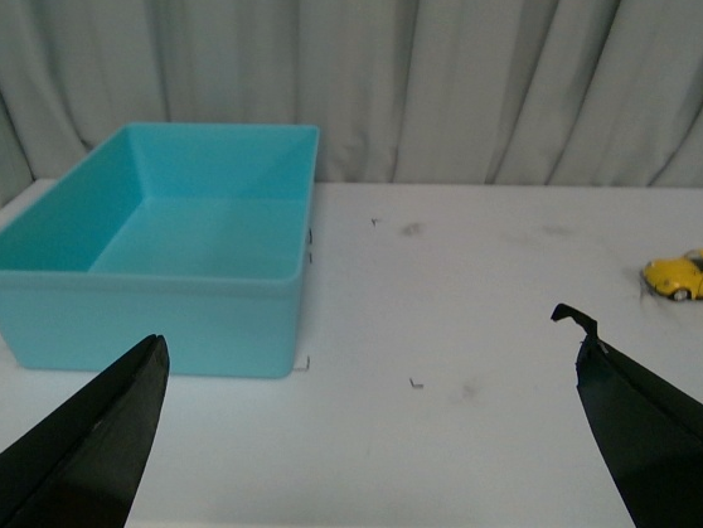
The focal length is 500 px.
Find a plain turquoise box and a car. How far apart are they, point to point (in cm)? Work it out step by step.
Plain turquoise box: pixel (218, 219), depth ≈ 62.1 cm
Car: pixel (688, 276), depth ≈ 48.8 cm
Difference in the image plane ≈ 48.9 cm
Depth difference = 62.1 − 48.8 = 13.3 cm
Total distance = √(difference in the image plane² + depth difference²) = √(48.9² + 13.3²) = 50.7 cm
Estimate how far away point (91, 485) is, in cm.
7.3
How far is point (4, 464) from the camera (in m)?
0.07
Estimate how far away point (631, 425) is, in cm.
8.4
